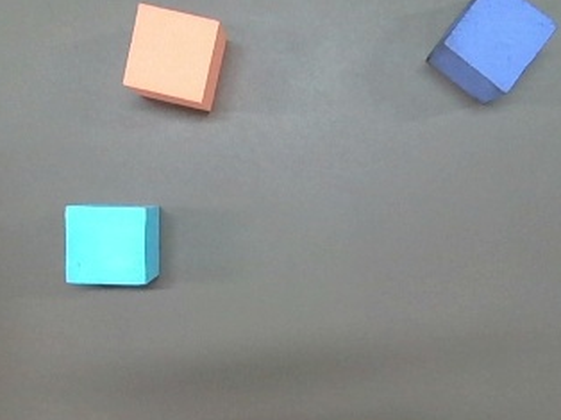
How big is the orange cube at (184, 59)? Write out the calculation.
Real size: about 6.6 cm
Opposite edges: (131, 47), (220, 67)
Size in the image = sqrt((220 - 131)^2 + (67 - 47)^2) = 91 px
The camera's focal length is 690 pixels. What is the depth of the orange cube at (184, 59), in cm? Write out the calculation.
Distance from the camera = focal length * real size / size in the image = 690 * 6.6 / 91 = 50.0 cm
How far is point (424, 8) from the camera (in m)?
0.55
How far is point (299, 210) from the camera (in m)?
0.57
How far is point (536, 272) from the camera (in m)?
0.57
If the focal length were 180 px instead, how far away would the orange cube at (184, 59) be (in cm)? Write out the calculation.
Distance from the camera = focal length * real size / size in the image = 180 * 6.6 / 91 = 13.1 cm
